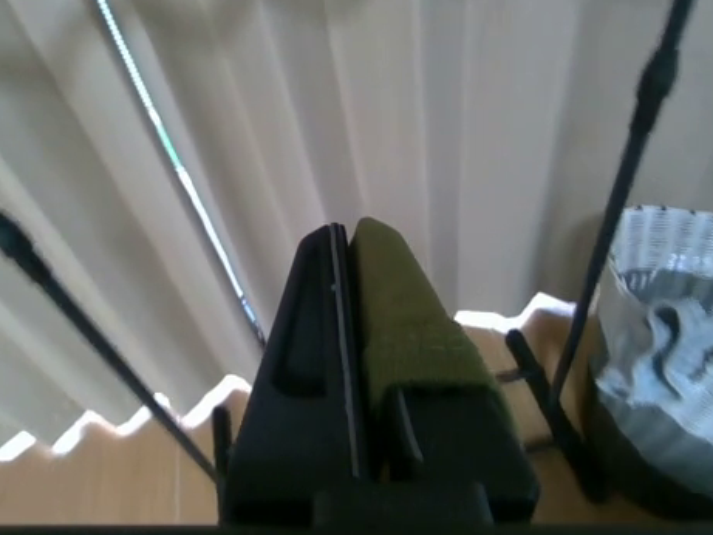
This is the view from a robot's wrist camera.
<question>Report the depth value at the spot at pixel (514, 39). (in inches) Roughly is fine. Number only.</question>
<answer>30</answer>
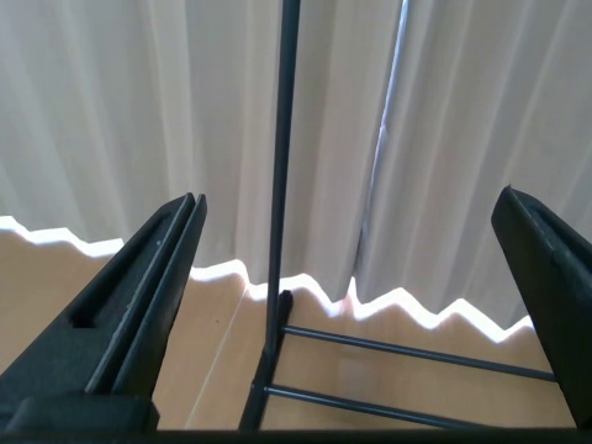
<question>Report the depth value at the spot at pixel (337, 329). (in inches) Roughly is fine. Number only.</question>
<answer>40</answer>
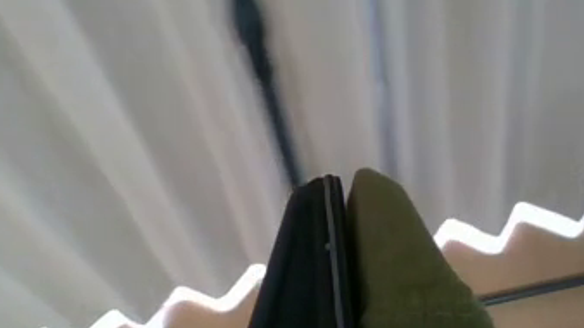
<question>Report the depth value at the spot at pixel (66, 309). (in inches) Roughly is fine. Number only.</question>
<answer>48</answer>
